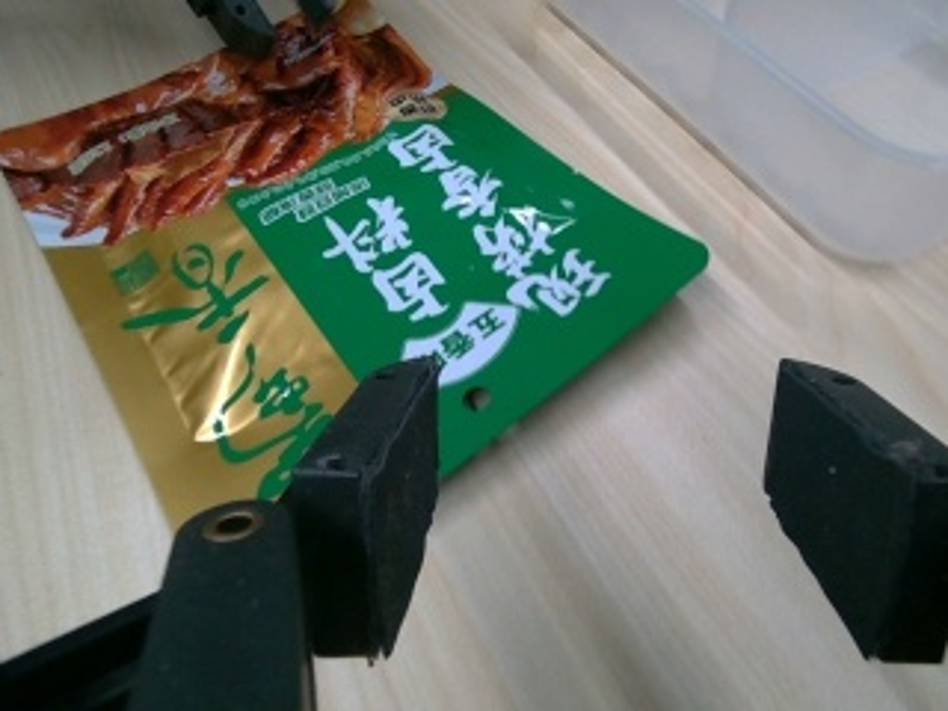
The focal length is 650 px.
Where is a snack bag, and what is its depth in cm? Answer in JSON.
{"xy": [303, 223], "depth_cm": 21.7}
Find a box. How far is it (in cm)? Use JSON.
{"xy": [893, 111], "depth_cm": 24.9}
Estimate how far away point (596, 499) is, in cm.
17.1
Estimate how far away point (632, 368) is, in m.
0.192
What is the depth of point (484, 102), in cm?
26.2
